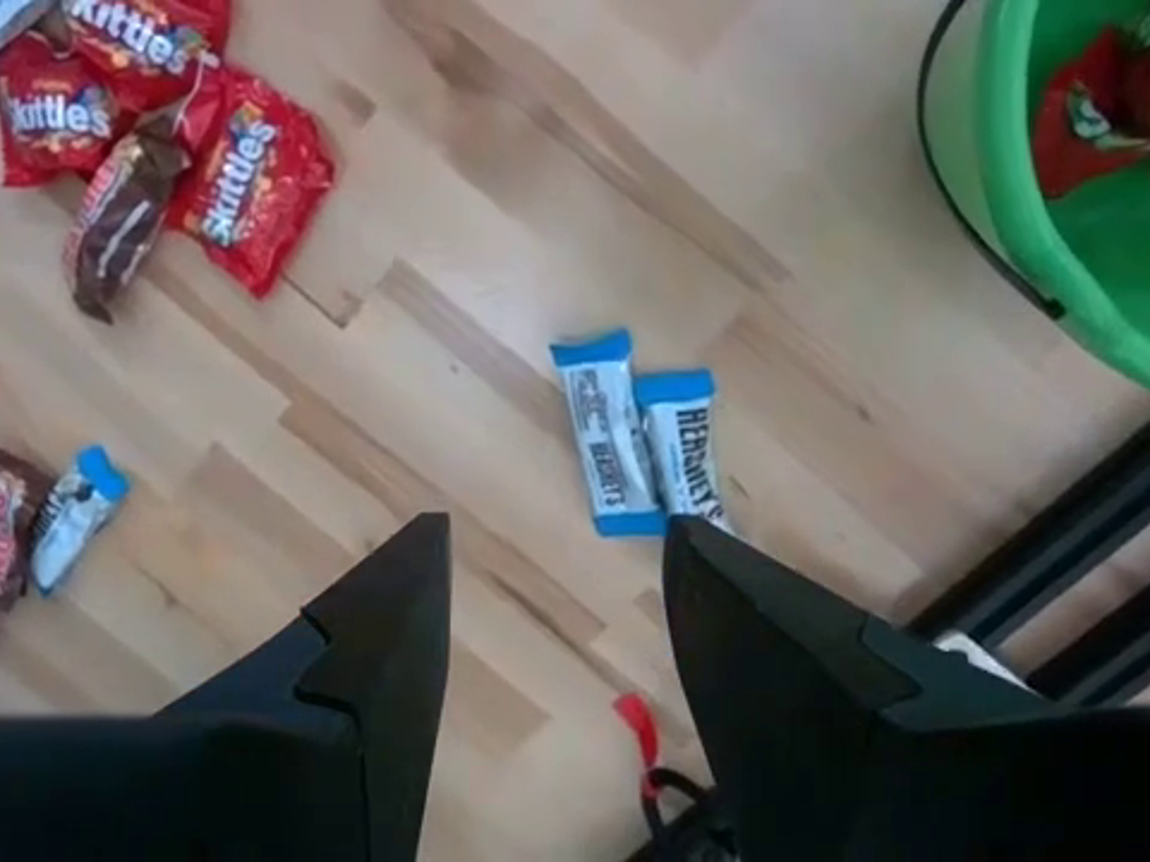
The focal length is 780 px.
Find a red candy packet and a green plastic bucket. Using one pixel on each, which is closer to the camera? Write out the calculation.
Red candy packet: pixel (259, 178), depth ≈ 33.7 cm
Green plastic bucket: pixel (1139, 259), depth ≈ 27.7 cm
Compare the depths: 27.7 < 33.7
Closer: green plastic bucket
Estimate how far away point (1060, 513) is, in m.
0.316
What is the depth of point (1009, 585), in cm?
31.6
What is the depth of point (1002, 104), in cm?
17.5
